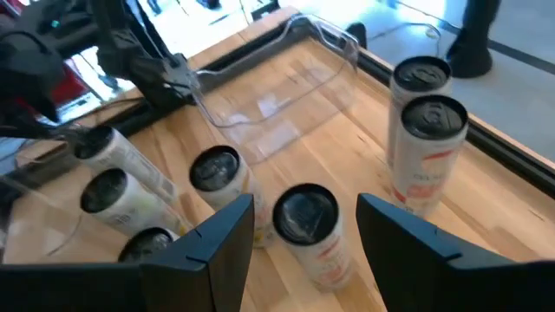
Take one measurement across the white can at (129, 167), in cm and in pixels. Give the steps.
Actual span ≈ 16.0 cm
Endpoints: (85, 136), (175, 200)
Span in pixels = sqrt((175 - 85)^2 + (200 - 136)^2) = 110 px
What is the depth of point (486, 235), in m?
0.320
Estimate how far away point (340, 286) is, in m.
0.323
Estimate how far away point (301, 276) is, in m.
0.344
